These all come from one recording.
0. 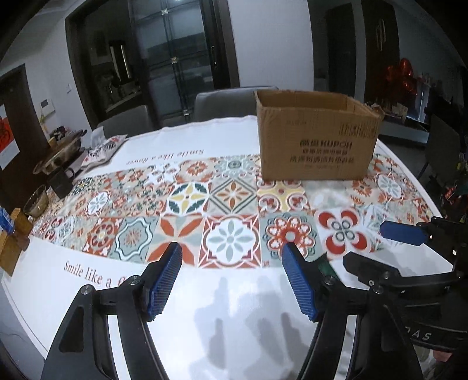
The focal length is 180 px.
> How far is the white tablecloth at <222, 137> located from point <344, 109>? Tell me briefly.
About 360 mm apart.
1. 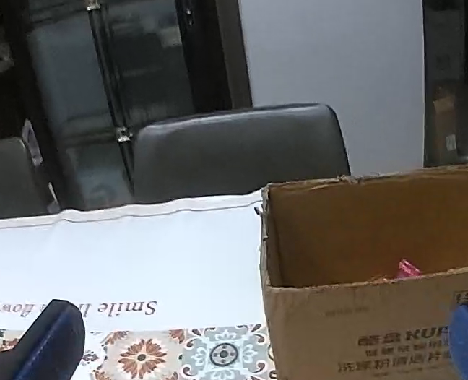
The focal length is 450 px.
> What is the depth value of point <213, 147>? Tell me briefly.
About 769 mm.
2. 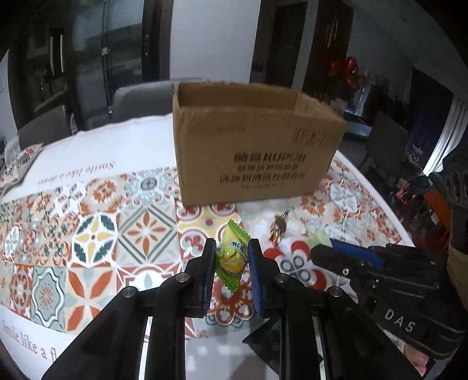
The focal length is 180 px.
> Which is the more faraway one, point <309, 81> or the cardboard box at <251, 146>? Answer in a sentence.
Point <309, 81> is further.
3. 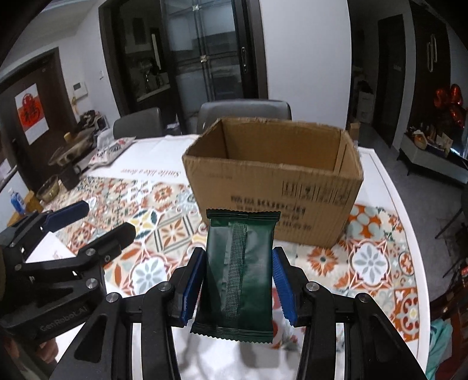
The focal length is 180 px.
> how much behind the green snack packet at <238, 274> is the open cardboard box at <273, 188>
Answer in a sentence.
Depth difference is 116 mm.
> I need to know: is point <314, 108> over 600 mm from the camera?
yes
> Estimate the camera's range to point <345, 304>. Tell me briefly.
58 mm from the camera.
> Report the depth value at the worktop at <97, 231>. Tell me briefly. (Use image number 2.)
Estimated at 212 mm.
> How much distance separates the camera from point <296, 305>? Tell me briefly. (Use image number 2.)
61 mm, roughly.
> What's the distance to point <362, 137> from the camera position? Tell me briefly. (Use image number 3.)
Around 2153 mm.
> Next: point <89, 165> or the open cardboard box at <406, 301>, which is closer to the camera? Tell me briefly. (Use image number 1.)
Closer: the open cardboard box at <406, 301>
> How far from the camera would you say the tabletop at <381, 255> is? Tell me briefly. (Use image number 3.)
Somewhere near 229 mm.
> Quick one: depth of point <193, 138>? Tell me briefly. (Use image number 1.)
772 mm.
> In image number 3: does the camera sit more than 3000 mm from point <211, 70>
no
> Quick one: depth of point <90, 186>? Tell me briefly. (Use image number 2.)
Roughly 272 mm.
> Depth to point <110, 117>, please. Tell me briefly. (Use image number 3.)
Roughly 1678 mm.
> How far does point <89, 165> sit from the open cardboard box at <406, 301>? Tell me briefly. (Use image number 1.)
Best guess: 1611 mm.
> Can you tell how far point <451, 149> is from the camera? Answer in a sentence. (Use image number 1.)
Its depth is about 1513 mm.
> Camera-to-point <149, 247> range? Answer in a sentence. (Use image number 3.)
The depth is 311 mm.
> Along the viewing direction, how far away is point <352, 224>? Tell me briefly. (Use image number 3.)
About 292 mm.
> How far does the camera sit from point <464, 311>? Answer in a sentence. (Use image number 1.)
I'd say 99 mm.
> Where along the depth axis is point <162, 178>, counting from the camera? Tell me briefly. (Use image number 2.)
Approximately 304 mm.
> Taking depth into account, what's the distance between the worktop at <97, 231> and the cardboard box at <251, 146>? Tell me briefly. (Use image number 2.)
Best guess: 252 mm.
